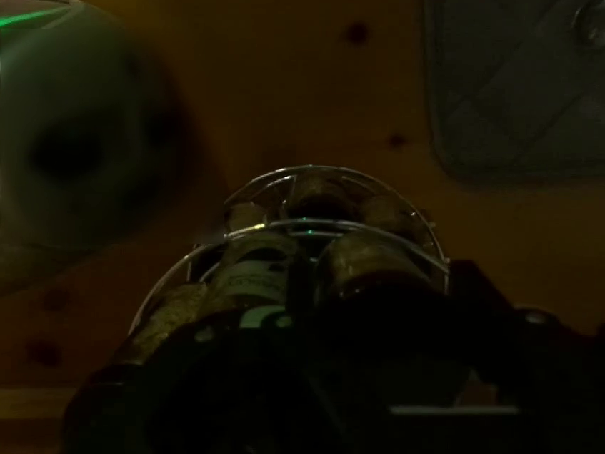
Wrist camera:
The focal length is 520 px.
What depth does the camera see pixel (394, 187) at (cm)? Approximately 38.3 centimeters.
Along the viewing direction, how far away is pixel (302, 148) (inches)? Looks like 14.7 inches.
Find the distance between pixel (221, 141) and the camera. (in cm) 37.5 centimeters or so.
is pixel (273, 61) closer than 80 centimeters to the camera Yes.
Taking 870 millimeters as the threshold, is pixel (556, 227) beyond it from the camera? No.
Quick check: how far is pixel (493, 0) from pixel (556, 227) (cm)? Around 16.6 centimeters.
